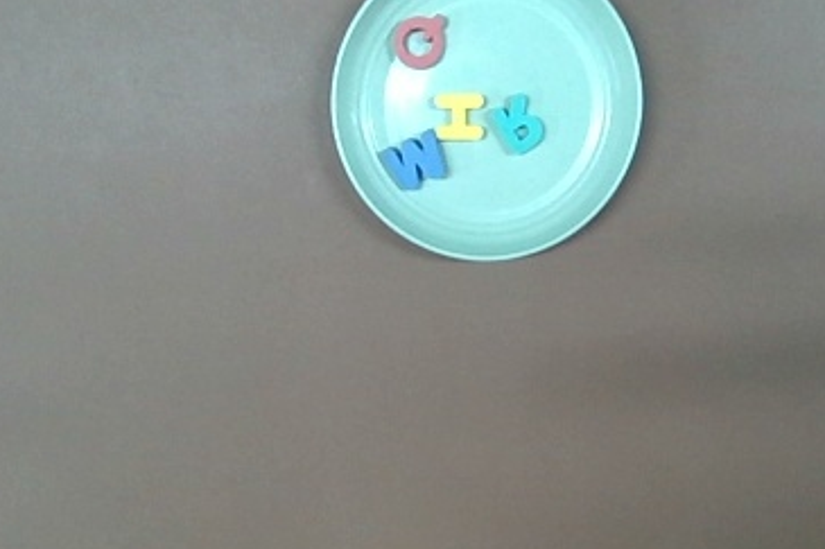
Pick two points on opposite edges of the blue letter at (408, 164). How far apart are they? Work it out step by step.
Physical span ≈ 3.7 cm
Opposite edges: (389, 173), (441, 151)
Apparent span = √((441 - 389)² + (173 - 151)²) = 56 px
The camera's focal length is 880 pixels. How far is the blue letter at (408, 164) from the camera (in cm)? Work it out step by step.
Distance = focal length × physical span / apparent span = 880 × 3.7 / 56 = 58.1 cm
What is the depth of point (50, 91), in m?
0.59
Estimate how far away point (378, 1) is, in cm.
54.9
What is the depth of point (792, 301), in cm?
60.8
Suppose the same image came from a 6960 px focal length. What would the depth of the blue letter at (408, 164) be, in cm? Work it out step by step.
Distance = focal length × physical span / apparent span = 6960 × 3.7 / 56 = 459.9 cm
